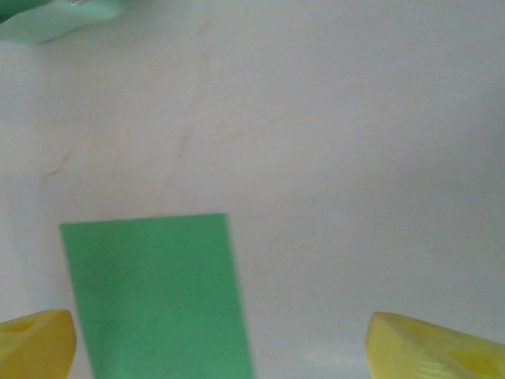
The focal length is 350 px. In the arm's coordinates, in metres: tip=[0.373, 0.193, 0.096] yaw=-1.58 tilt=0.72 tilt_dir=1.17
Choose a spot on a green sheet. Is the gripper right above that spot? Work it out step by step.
Green sheet: at (155, 286)
Going straight down, the gripper lands at: (335, 248)
Offset right in the image ≈ -0.122 m
Offset up in the image ≈ -0.056 m
Image right, in the arm's axes = (cos(yaw), sin(yaw)) = (cos(-1.58), sin(-1.58)) = (-0.009, -1.000)
Image up, in the arm's axes = (-sin(yaw), cos(yaw)) = (1.000, -0.009)
Move = offset right · image right + offset up · image up = -0.122 · (-0.009, -1.000) + (-0.056) · (1.000, -0.009) = (-0.055, 0.123) m
New position = tip + move = (0.373, 0.193) + (-0.055, 0.123) = (0.318, 0.316) m
Length of the move = √((-0.055)² + 0.123²) = 0.135 m
Lined up (within 0.02 m)? 0.135 ≥ 0.02, so no
